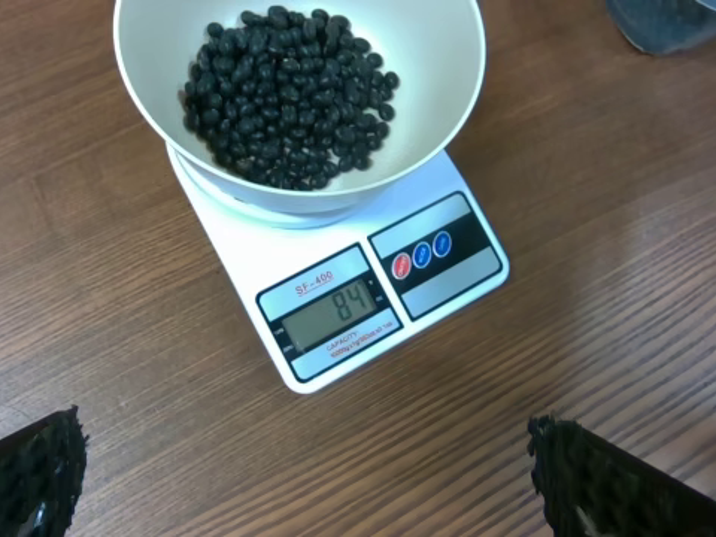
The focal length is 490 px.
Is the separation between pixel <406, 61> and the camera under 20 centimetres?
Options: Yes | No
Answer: No
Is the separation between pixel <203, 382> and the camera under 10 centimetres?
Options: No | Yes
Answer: No
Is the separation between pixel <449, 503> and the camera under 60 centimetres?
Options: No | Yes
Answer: Yes
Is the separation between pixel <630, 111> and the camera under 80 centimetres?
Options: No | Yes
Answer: Yes
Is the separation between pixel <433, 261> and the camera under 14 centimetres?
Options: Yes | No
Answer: No
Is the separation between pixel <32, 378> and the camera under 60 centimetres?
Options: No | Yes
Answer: Yes
